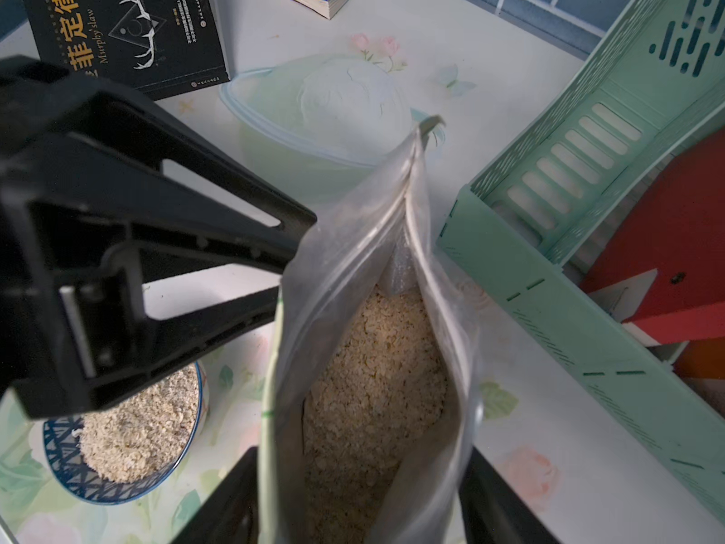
Prompt: how far apart the surface at (x=15, y=436) and the surface at (x=575, y=512)
(a) 491mm
(b) 869mm
(c) 1538mm
Response: (a) 491mm

Prompt: Depth ordering question: the surface at (x=575, y=512) in front of the surface at (x=180, y=230) relative to the camera?
(a) Yes
(b) No
Response: (b) No

Prompt: Could you check if the surface at (x=675, y=259) is closer to the camera than 100mm?
(a) Yes
(b) No
Response: (b) No

